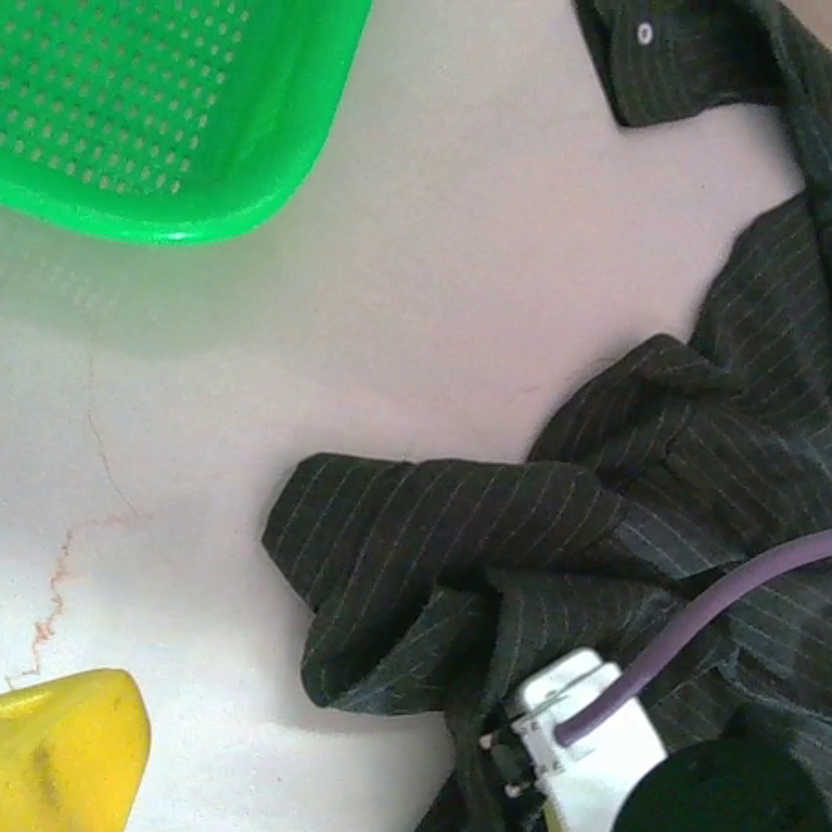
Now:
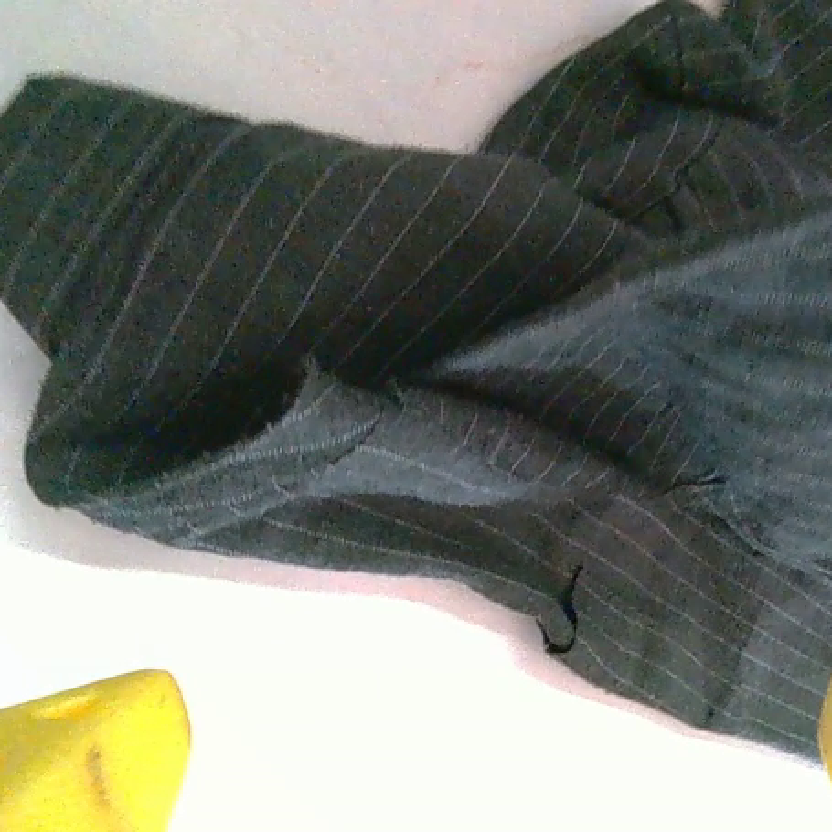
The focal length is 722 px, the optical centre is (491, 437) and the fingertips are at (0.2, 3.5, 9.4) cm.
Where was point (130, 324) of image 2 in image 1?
[353, 590]
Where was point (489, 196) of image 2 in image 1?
[541, 498]
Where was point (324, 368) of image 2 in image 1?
[442, 585]
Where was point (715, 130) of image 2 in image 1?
[691, 414]
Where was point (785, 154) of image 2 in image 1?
[744, 420]
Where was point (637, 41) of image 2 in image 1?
[634, 366]
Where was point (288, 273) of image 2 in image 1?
[433, 552]
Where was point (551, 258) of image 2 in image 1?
[581, 525]
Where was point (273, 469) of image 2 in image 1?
[429, 640]
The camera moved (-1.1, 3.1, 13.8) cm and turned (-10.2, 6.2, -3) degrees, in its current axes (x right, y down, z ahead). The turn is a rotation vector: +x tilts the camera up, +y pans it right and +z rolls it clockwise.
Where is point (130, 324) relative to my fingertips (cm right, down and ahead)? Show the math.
Match in image 1: (353, 590)
Lens distortion: small
Without the rotation = (353, 590) rotated by (10.2, -6.2, 3) degrees = (269, 452)
Shift in x = 269 − 130 = 139 px
Pixels from centre = 269 − 491 = -222 px
Depth = (focal length × move right − pixels from centre × move ahead) / shift = (722 × (-1.1) − (-222) × 13.8) / 139 = (-794.2 − (-3063.6)) / 139 = 2269.4 / 139 = 16.3 cm
Right of the camera = (x − centre x) × depth / focal length = (130 − 491) × 16.3 / 722 = -8.2 cm
Down from the camera = (y − centre y) × depth / focal length = (324 − 437) × 16.3 / 722 = -2.6 cm
From the fingertips = (right, down, depth) − fingertips = (-8.2, -2.6, 16.3) − (0.2, 3.5, 9.4) = (-8.4, -6.1, 6.9) cm
Would the fingertips close on that exact spot? no
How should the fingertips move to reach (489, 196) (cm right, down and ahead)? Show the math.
Match in image 1: (541, 498)
Lens distortion: small
Without the rotation = (541, 498) rotated by (10.2, -6.2, 3) degrees = (463, 370)
Shift in y = 370 − 196 = 174 px
Pixels from centre = 370 − 437 = -67 px
Depth = (focal length × move down − pixels from centre × move ahead) / shift = (722 × 3.1 − (-67) × 13.8) / 174 = (2238.2 − (-924.6)) / 174 = 3162.8 / 174 = 18.2 cm
Right of the camera = (x − centre x) × depth / focal length = (489 − 491) × 18.2 / 722 = -0.1 cm
Down from the camera = (y − centre y) × depth / focal length = (196 − 437) × 18.2 / 722 = -6.1 cm
From the fingertips = (right, down, depth) − fingertips = (-0.1, -6.1, 18.2) − (0.2, 3.5, 9.4) = (-0.3, -9.6, 8.8) cm
Would the fingertips close on that exact spot? no
